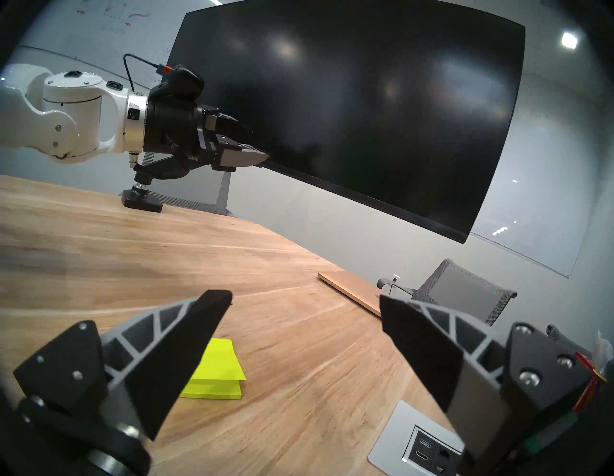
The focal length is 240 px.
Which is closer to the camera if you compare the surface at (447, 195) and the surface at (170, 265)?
The surface at (447, 195).
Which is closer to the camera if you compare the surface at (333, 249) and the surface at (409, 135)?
The surface at (409, 135).
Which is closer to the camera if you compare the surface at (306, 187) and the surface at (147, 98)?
The surface at (147, 98).
